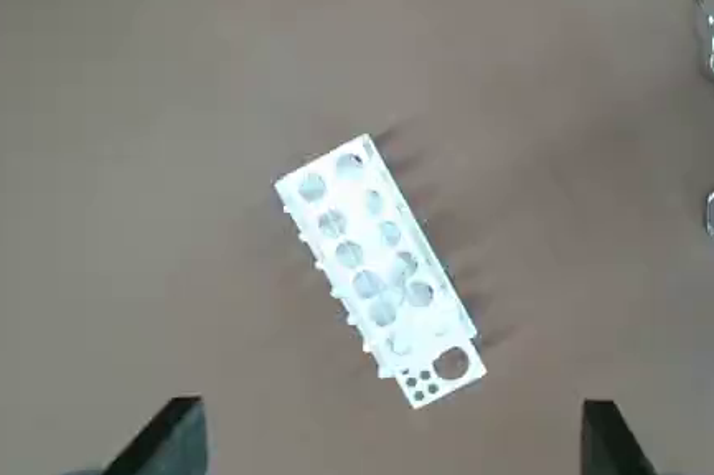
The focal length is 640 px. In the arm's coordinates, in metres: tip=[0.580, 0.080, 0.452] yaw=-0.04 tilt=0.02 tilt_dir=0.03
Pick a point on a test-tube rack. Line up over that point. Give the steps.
Test-tube rack: pixel (380, 272)
Going straight down, the gripper lands at: (421, 195)
Offset right in the picture ≈ -0.033 m
Offset up in the picture ≈ -0.052 m
Picture right, in the arm's axes = (cos(yaw), sin(yaw)) = (cos(-0.04), sin(-0.04)) = (0.999, -0.040)
Picture up, in the arm's axes = (-sin(yaw), cos(yaw)) = (0.040, 0.999)
Move = offset right * picture right + offset up * picture up = -0.033 * (0.999, -0.040) + (-0.052) * (0.040, 0.999) = (-0.035, -0.051) m
New position = tip + move = (0.580, 0.080) + (-0.035, -0.051) = (0.545, 0.029) m
Length of the move = sqrt((-0.035)^2 + (-0.051)^2) = 0.062 m
Already lined up (within 0.02 m)? 0.062 >= 0.02, so no
